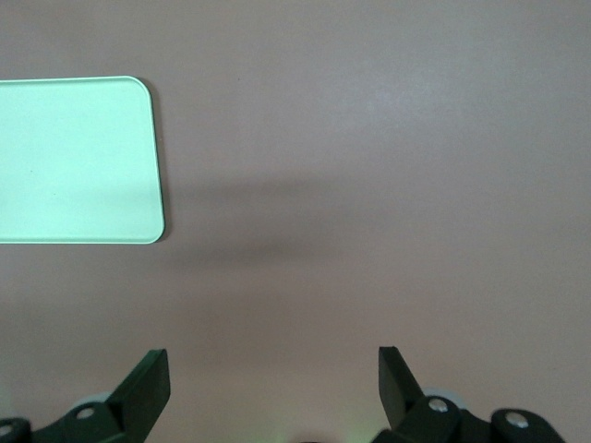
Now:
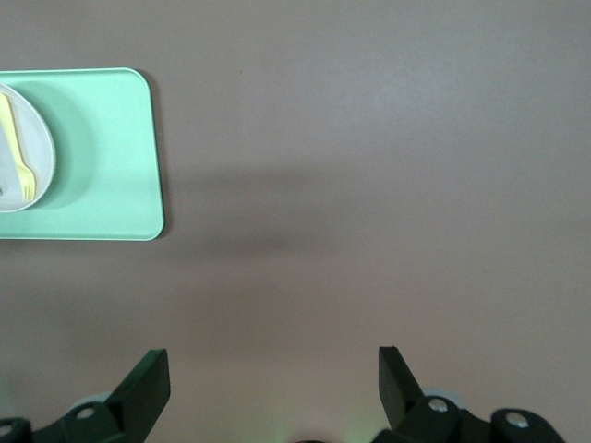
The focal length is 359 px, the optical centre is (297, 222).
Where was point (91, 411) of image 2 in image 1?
on the gripper
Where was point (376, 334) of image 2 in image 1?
[376, 336]
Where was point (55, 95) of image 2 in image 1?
[57, 103]
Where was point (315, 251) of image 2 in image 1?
[312, 253]
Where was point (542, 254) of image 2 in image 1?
[533, 252]
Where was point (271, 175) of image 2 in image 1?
[268, 179]
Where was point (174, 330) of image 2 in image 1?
[174, 334]
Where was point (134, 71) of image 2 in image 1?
[135, 79]
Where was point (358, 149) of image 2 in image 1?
[353, 153]
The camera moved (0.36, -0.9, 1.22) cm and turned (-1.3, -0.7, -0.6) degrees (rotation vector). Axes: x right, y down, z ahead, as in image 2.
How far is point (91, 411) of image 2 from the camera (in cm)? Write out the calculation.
Match in image 1: it moves with the camera, so can't triangulate
Depth by eye ≈ 10.4 cm
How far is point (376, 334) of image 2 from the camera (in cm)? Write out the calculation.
Match in image 1: (376, 336)
Lens distortion: small
Corrected for the turn = (376, 336) rotated by (1.3, 0.7, 0.6) degrees = (379, 328)
Parallax in y = 328 - 334 = -6 px, too small to triangulate
Depth by eye ≈ 60.0 cm
